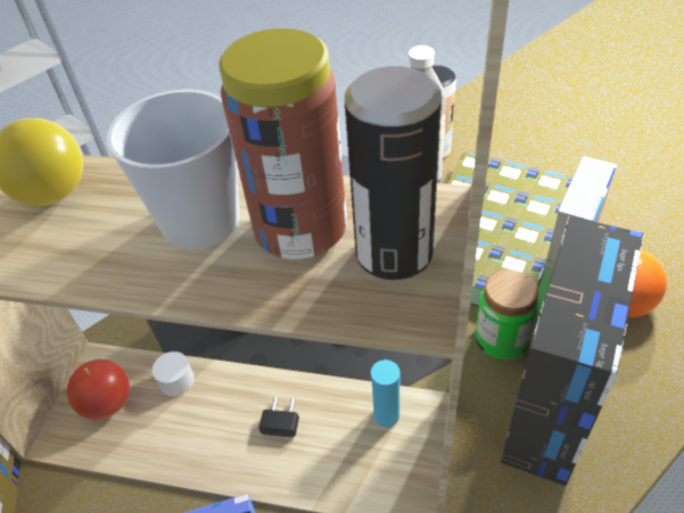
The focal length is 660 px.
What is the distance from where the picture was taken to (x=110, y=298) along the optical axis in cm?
44.6

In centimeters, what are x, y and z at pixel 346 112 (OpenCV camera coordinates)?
(0.2, -7.8, 35.8)

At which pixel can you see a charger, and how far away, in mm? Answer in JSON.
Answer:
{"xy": [279, 421], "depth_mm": 694}

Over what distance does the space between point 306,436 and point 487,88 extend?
51.6 centimetres

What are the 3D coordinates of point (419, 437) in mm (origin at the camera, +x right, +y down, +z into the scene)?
(81, 189, 689)

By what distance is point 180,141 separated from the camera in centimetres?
47.6

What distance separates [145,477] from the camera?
2.224 feet

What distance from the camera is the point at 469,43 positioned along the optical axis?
8.838 feet

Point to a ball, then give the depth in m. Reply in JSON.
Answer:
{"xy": [35, 162], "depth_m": 0.468}

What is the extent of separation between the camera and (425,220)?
403mm

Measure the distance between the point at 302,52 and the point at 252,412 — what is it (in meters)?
0.457

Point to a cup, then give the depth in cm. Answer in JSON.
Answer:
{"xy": [187, 187], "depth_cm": 41.7}

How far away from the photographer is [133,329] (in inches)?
32.07

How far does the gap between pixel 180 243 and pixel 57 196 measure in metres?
0.107

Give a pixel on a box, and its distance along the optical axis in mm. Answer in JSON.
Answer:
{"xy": [574, 349], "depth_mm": 514}

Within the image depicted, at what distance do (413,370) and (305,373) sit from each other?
0.403ft

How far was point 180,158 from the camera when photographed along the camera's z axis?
19.05 inches

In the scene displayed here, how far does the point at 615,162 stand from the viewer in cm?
96.3
